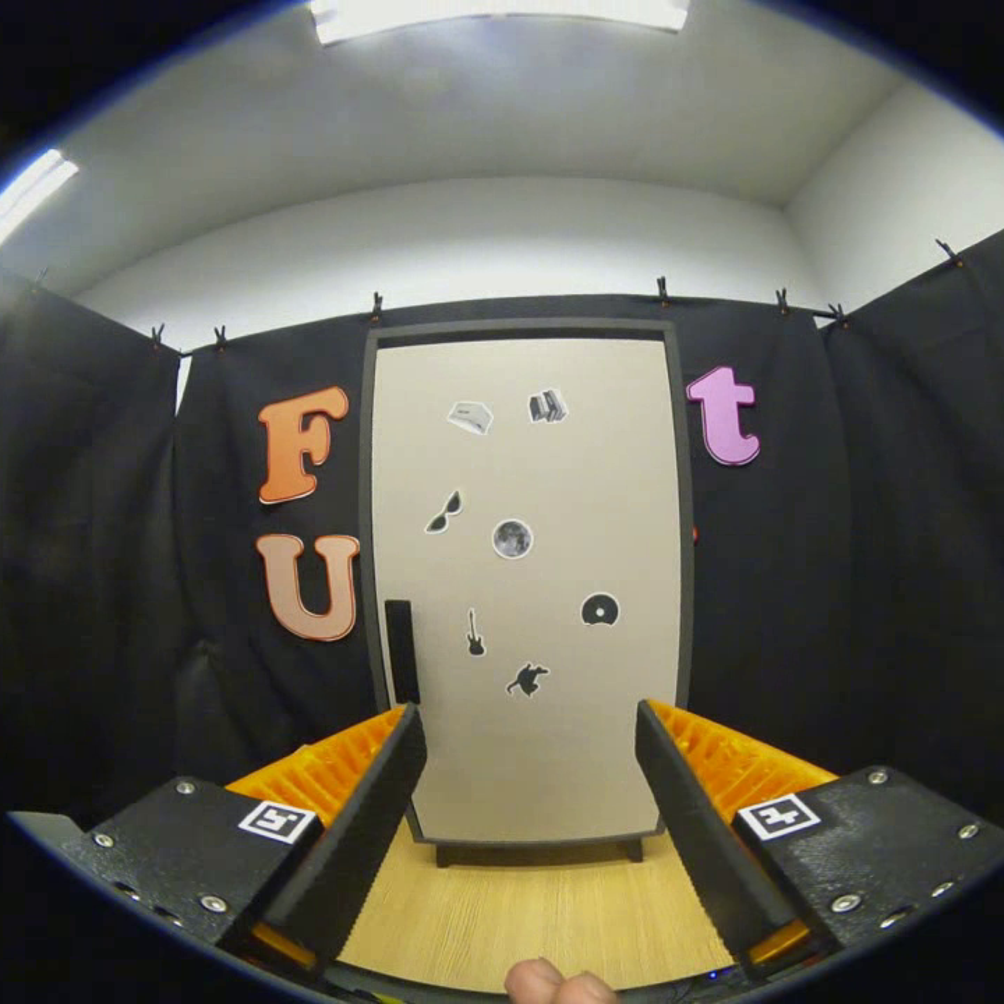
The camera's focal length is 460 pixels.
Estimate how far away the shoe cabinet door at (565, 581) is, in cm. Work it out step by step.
Physical size ≈ 35.0 cm
Edges: (374, 585), (692, 580)
Size in the image = √((692 − 374)² + (585 − 580)²) = 318 px
Depth = focal length × physical size / size in the image = 460 × 35.0 / 318 = 50.6 cm
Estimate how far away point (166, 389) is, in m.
0.97
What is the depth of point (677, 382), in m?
0.49
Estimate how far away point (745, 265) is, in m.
1.51
